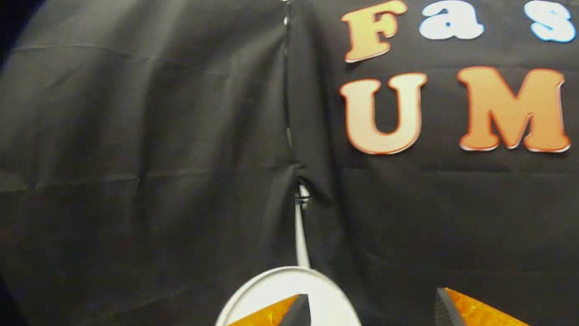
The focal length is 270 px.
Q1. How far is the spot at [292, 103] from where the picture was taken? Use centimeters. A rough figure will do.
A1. 133 cm

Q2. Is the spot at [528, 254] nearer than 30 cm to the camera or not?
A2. No

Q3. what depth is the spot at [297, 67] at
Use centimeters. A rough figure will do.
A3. 133 cm

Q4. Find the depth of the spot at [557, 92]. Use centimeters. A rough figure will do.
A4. 56 cm

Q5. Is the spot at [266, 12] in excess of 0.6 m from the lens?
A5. Yes

